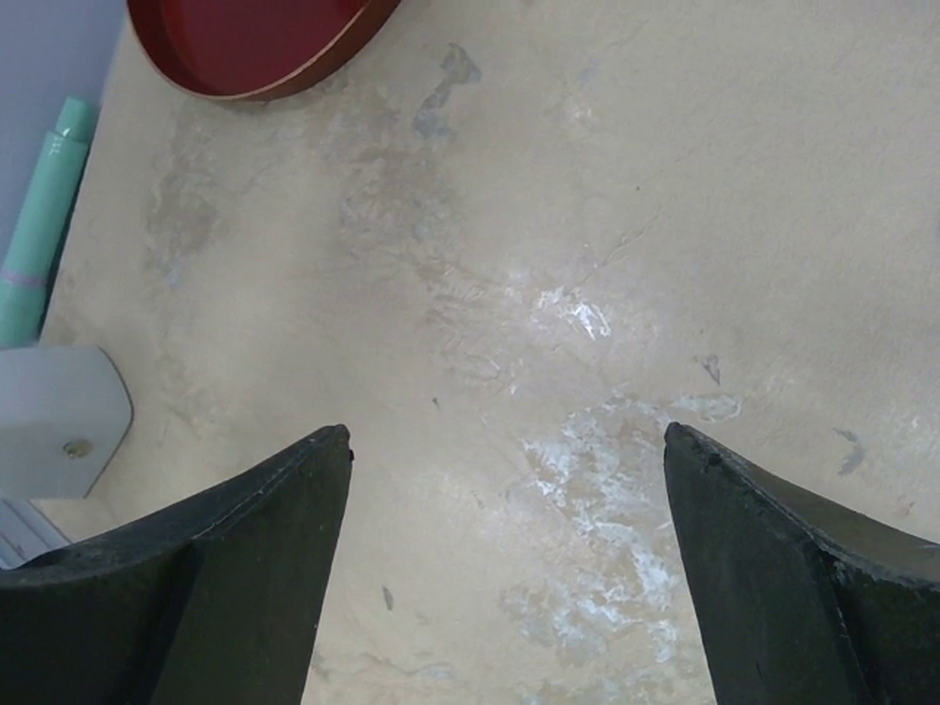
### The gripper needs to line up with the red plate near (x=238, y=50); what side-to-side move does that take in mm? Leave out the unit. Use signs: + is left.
+194

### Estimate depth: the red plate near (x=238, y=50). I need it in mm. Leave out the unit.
463

